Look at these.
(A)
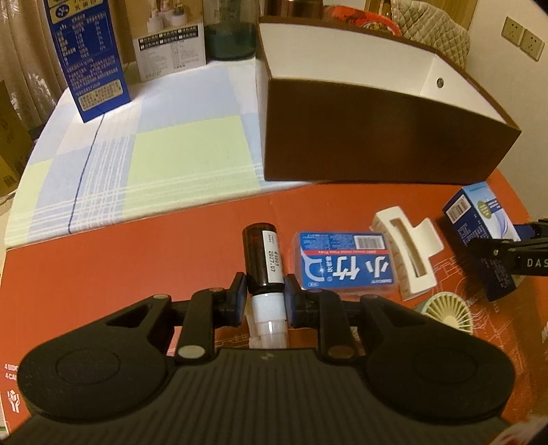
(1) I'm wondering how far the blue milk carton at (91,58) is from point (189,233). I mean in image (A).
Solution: 30.8 centimeters
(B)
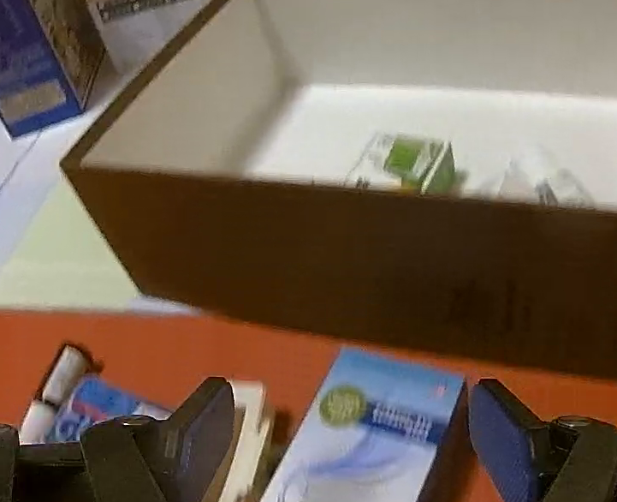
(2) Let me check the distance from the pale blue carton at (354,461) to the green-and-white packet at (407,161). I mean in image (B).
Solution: 20.4 centimeters
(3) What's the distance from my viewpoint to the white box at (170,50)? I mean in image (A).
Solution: 36.4 centimeters
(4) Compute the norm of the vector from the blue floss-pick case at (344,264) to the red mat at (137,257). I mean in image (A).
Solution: 18.3 centimeters
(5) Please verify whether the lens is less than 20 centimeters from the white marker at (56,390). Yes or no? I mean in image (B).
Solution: no
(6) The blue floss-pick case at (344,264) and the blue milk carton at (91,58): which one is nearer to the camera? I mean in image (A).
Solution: the blue floss-pick case
